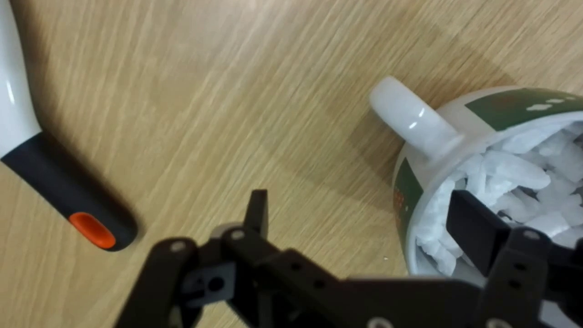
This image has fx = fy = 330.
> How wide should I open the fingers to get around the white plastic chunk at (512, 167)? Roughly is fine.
13 mm
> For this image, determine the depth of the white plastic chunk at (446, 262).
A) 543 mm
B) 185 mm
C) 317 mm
B)
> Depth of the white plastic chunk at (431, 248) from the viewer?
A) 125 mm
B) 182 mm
B)
